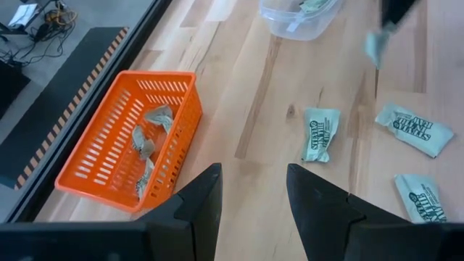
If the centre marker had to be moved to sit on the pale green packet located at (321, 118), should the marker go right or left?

right

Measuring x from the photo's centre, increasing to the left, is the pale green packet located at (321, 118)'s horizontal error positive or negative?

negative

